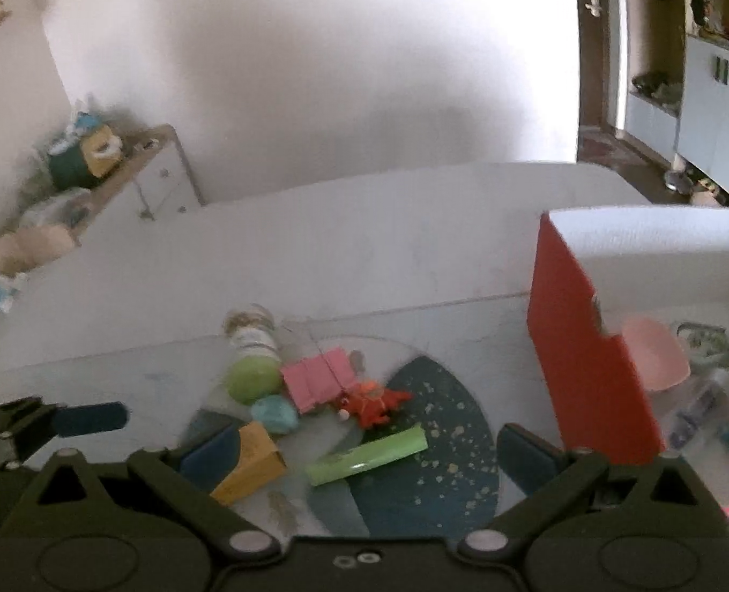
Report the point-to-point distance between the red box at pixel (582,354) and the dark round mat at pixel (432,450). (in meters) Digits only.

0.115

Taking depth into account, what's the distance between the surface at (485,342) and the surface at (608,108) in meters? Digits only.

2.982

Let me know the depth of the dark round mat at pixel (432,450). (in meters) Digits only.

0.245

